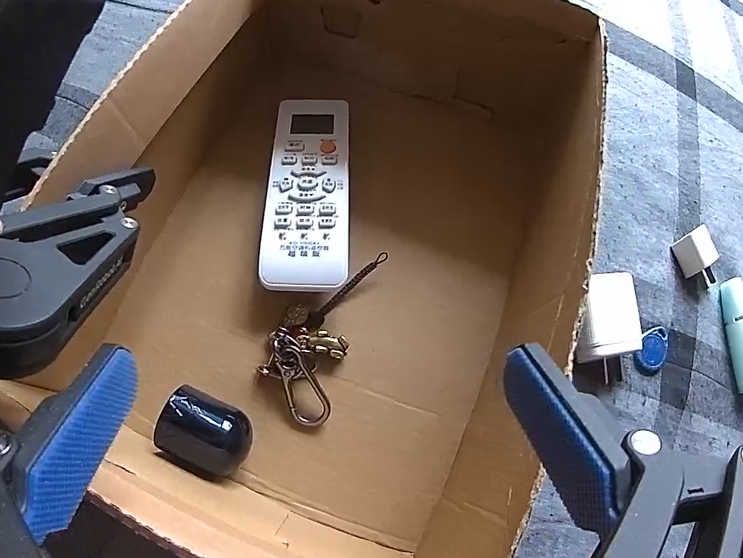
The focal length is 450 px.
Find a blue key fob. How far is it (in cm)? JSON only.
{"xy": [653, 347], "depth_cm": 22.7}
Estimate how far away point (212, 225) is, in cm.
27.3
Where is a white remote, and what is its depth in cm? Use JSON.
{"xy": [306, 195], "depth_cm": 25.4}
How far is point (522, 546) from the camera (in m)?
0.18
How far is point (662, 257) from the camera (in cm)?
25.7
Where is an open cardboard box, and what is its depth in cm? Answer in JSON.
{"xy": [573, 179], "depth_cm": 18.9}
